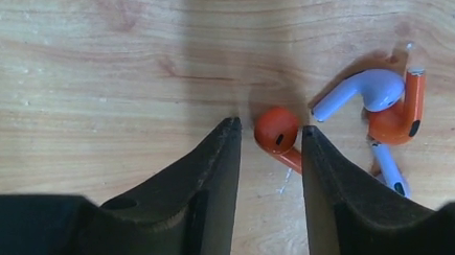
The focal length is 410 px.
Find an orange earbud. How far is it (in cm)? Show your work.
Location: (276, 129)
Edges: (257, 142), (295, 139)
Apparent size = √((295 − 257)² + (142 − 139)²) = 38 px
Physical size ≈ 1.4 cm
Distance = focal length × physical size / apparent size = 410 × 1.4 / 38 = 15.1 cm
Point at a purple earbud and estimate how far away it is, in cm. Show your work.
Location: (381, 87)
Edges: (321, 100), (403, 85)
Apparent size = √((403 − 321)² + (100 − 85)²) = 83 px
Physical size ≈ 2.8 cm
Distance = focal length × physical size / apparent size = 410 × 2.8 / 83 = 13.8 cm
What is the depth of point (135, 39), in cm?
13.0
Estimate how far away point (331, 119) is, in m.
0.15
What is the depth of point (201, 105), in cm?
14.5
